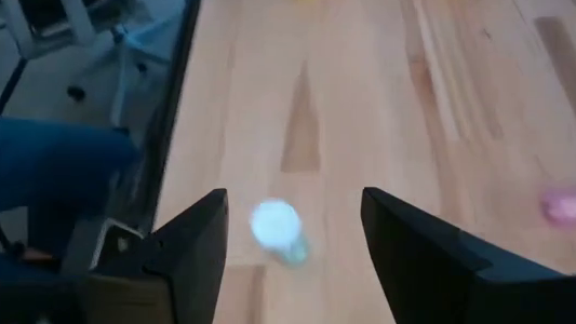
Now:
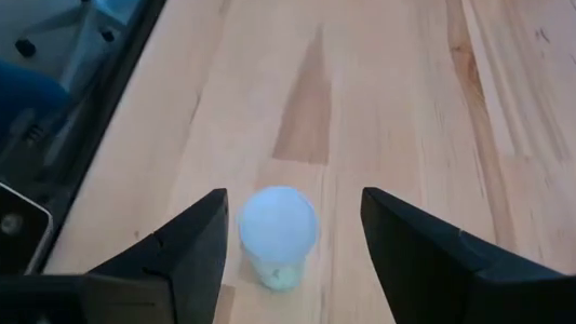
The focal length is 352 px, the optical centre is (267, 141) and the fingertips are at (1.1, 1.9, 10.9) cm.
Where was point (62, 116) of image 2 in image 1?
[136, 168]
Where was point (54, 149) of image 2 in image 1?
[134, 191]
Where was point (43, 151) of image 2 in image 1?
[129, 195]
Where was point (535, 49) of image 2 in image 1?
[479, 47]
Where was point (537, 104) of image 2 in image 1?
[479, 95]
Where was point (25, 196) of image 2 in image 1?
[125, 226]
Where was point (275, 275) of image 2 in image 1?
[288, 254]
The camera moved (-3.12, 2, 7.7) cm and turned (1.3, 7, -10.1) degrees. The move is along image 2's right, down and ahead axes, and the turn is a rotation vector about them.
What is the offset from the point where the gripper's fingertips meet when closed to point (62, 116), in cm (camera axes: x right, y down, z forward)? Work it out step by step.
In image 1: (136, 168)
Lens distortion: small
Without the rotation = (136, 168) rotated by (-1.3, -7, 10.1) degrees = (81, 149)
Parallax in y = 149 - 116 = 33 px
Pixels from centre = 149 - 141 = 8 px
Depth = (focal length * move down - pixels from centre * move ahead) / parallax = (352 * 2 - 8 * 7.7) / 33 = (704 - 61.6) / 33 = 642.4 / 33 = 19.5 cm
Right of the camera = (x - centre x) * depth / focal length = (62 - 267) * 19.5 / 352 = -11.4 cm
Down from the camera = (y - centre y) * depth / focal length = (116 - 141) * 19.5 / 352 = -1.4 cm
From the fingertips = (right, down, depth) - fingertips = (-11.4, -1.4, 19.5) - (1.1, 1.9, 10.9) = (-12.5, -3.3, 8.6) cm
Between the fingers? no
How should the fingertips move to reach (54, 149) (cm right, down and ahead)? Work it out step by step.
In image 1: (134, 191)
Lens distortion: small
Without the rotation = (134, 191) rotated by (-1.3, -7, 10.1) degrees = (74, 173)
Parallax in y = 173 - 149 = 24 px
Pixels from centre = 173 - 141 = 32 px
Depth = (focal length * move down - pixels from centre * move ahead) / parallax = (352 * 2 - 32 * 7.7) / 24 = (704 - 246.4) / 24 = 457.6 / 24 = 19.1 cm
Right of the camera = (x - centre x) * depth / focal length = (54 - 267) * 19.1 / 352 = -11.6 cm
Down from the camera = (y - centre y) * depth / focal length = (149 - 141) * 19.1 / 352 = 0.4 cm
From the fingertips = (right, down, depth) - fingertips = (-11.6, 0.4, 19.1) - (1.1, 1.9, 10.9) = (-12.7, -1.5, 8.2) cm
Between the fingers? no
